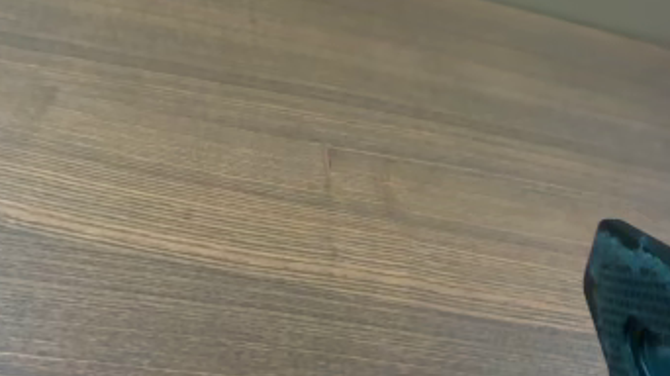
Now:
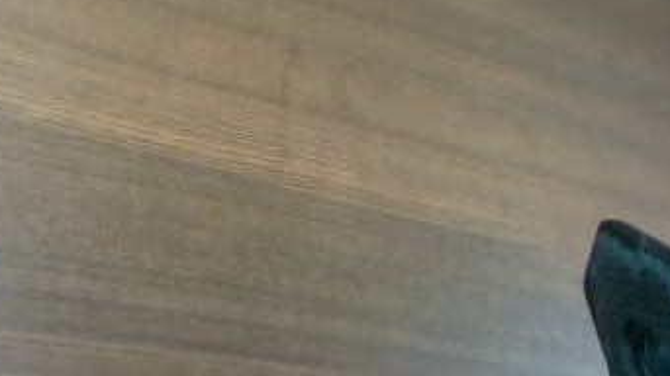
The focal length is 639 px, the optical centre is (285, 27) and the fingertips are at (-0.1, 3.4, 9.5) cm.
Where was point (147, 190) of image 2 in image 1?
[201, 305]
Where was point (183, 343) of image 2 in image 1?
out of view
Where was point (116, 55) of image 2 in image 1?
[162, 171]
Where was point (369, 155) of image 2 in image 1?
[419, 251]
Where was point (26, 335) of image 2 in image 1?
out of view
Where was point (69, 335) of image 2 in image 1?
out of view
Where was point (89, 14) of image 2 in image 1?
[133, 133]
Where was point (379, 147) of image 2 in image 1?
[428, 242]
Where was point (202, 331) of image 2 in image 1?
out of view
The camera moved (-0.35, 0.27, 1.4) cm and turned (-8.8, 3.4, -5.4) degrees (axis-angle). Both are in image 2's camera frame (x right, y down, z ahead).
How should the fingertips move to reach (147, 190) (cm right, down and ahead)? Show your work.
Match in image 1: (201, 305)
Lens distortion: small
Without the rotation = (201, 305) rotated by (8.8, -3.4, 5.4) degrees = (147, 187)
Disparity in y = 187 − 190 = -3 px, too small to triangulate
Depth ≈ 27.0 cm
Right of the camera = (x − centre x) × depth ÷ focal length = (147 − 285) × 27.0 ÷ 639 = -5.8 cm
Down from the camera = (y − centre y) × depth ÷ focal length = (190 − 27) × 27.0 ÷ 639 = 6.9 cm
Offset = (right, down, depth) − fingertips = (-5.8, 6.9, 27.0) − (-0.1, 3.4, 9.5) = (-5.7, 3.5, 17.5) cm
Would the fingertips close on that exact spot? no
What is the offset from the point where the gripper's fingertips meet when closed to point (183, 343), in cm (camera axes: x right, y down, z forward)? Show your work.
Match in image 1: out of view, so can't triangulate
Depth ≈ 22.9 cm
Right of the camera ≈ -3.7 cm
Down from the camera ≈ 11.5 cm
Offset = (right, down, depth) − fingertips = (-3.7, 11.5, 22.9) − (-0.1, 3.4, 9.5) = (-3.6, 8.1, 13.4) cm
Would the fingertips close on that exact spot? no
